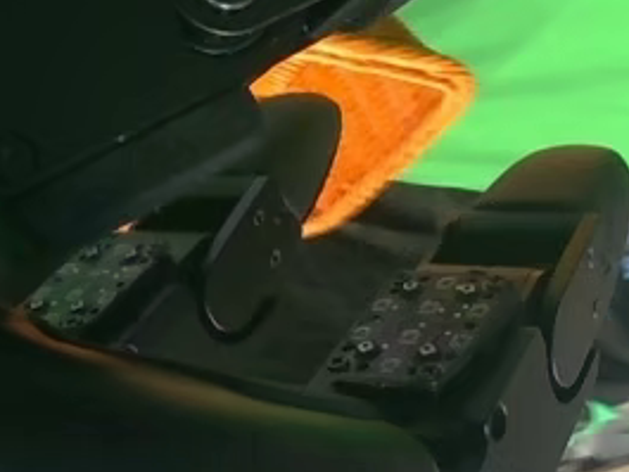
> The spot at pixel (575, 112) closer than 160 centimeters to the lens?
Yes
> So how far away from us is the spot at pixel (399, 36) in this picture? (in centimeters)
I'd say 43.2 centimeters.
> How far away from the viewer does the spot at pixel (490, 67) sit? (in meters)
The spot at pixel (490, 67) sits about 0.589 meters away.
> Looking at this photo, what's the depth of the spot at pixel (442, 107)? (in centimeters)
Looks like 46.5 centimeters.
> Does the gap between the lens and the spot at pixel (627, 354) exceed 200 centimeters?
No
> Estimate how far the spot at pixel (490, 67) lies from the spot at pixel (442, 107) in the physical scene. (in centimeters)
My estimate is 14.0 centimeters.
